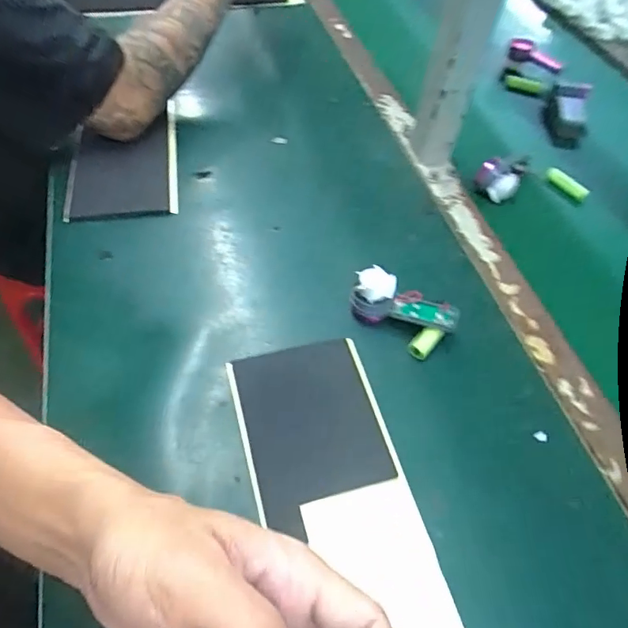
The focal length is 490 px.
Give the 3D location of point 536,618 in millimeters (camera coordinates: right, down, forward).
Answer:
(141, 193, 309)

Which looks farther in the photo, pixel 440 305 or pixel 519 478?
pixel 440 305

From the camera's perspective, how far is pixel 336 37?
75.0 centimetres

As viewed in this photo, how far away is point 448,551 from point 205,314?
26.7 centimetres

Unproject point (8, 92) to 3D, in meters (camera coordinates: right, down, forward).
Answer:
(-0.312, -0.225, 0.496)

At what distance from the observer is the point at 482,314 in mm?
441

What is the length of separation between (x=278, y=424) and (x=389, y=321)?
0.132 meters

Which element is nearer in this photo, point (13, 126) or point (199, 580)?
point (199, 580)

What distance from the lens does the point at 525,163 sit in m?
0.564

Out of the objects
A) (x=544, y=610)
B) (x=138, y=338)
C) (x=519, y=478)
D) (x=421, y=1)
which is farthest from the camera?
(x=421, y=1)

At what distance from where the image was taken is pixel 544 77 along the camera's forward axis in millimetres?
675

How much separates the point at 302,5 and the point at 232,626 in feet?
2.864

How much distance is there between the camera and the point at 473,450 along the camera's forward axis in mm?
373

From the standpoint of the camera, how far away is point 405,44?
1009 mm

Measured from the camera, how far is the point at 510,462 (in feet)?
1.211

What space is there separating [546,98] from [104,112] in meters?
0.562

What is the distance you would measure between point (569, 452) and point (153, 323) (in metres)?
0.356

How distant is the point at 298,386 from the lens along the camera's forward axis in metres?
0.388

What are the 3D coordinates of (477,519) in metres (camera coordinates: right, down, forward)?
(0.115, 0.144, 0.341)

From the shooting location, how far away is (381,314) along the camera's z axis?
0.423m

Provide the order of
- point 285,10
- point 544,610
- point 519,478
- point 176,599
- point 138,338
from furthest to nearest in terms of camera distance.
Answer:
point 285,10 > point 138,338 > point 519,478 > point 544,610 > point 176,599

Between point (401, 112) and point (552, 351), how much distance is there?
36.2cm

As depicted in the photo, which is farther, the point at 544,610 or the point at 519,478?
the point at 519,478
